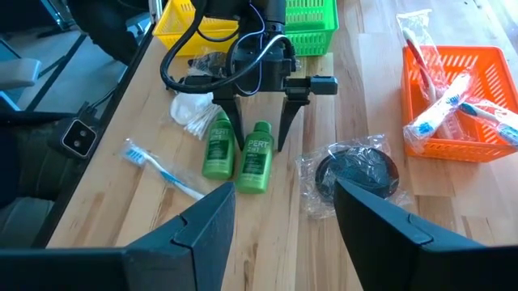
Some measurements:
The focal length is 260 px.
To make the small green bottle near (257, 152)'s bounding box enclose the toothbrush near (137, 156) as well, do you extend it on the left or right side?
left
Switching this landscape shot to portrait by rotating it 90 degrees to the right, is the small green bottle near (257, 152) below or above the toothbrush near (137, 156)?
below
